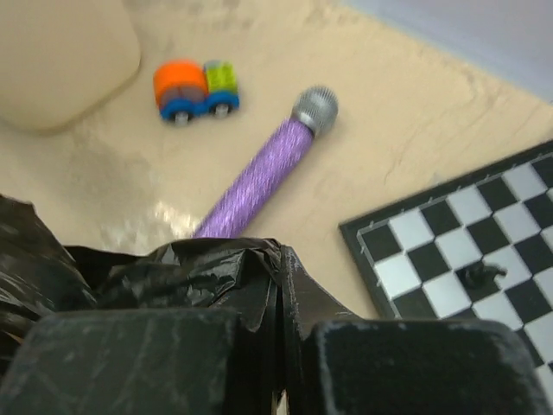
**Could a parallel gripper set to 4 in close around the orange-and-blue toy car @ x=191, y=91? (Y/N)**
Y.

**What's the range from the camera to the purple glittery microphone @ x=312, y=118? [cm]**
37.1 cm.

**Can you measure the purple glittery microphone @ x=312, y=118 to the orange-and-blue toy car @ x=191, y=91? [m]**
0.140 m.

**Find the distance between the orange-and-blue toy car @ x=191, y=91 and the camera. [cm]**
38.1 cm.

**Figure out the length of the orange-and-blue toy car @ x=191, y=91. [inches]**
3.6 in.

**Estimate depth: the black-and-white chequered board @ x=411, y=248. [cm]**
34.4 cm.

